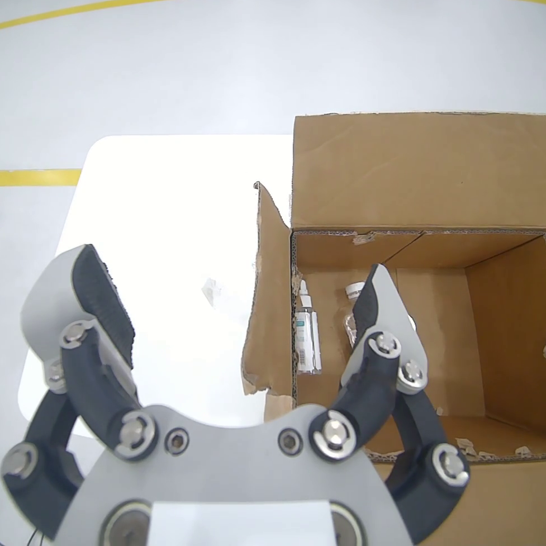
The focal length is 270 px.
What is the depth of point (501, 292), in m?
0.350
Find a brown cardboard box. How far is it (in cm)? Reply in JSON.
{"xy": [459, 202], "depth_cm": 28.0}
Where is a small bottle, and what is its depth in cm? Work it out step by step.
Position in the image: (307, 321)
Endpoints: (302, 280), (309, 374)
Span in the image = √((309 − 302)² + (374 − 280)²) = 94 px
Real span ≈ 14.3 cm
Depth = focal length × real span ÷ span in the image = 270 × 14.3 ÷ 94 = 41.1 cm
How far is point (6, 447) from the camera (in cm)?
98.1
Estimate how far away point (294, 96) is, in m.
1.335
